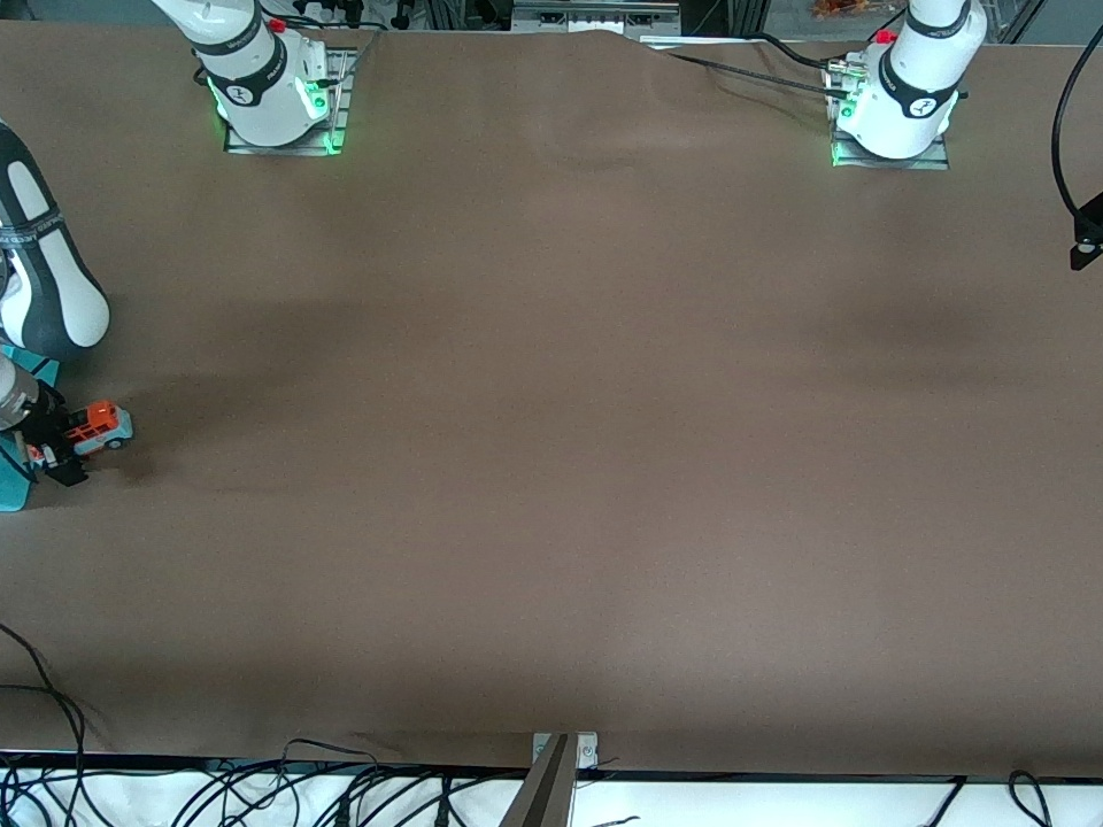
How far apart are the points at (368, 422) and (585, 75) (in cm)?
69.7
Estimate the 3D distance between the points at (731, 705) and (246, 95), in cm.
114.5
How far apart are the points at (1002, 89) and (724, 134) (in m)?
0.503
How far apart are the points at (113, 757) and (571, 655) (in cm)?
60.3
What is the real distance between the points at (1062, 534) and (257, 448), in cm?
114.7
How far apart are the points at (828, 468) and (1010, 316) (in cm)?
39.0
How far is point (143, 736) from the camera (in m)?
0.965
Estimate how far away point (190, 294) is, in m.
1.164
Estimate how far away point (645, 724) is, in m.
0.970
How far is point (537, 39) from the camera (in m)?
1.315
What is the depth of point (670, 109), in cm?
124.1
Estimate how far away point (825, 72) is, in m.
1.287
